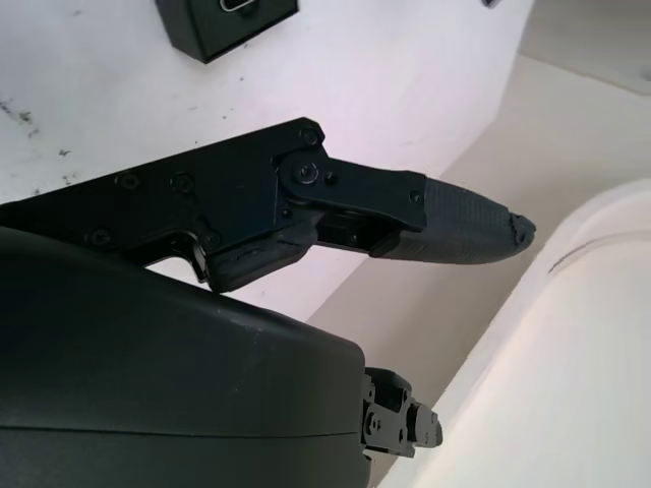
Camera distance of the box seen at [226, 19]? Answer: 24 cm, roughly.
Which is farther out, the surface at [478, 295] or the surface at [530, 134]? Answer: I'd go with the surface at [530, 134].
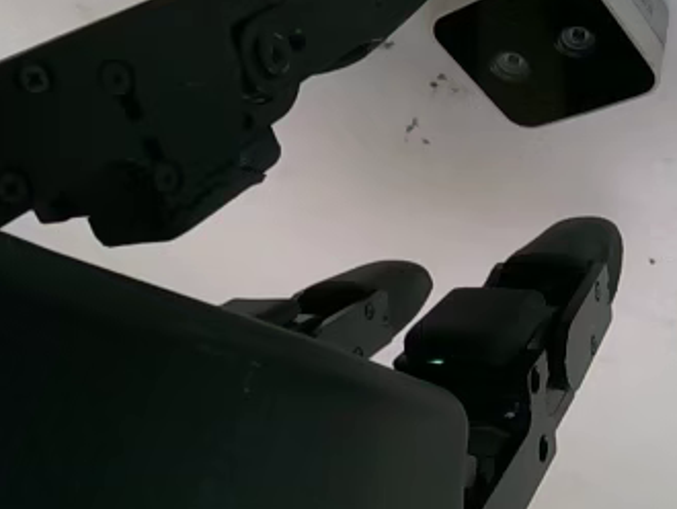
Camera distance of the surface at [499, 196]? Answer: 26 cm, roughly.
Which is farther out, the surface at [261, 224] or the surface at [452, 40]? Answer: I'd go with the surface at [261, 224].
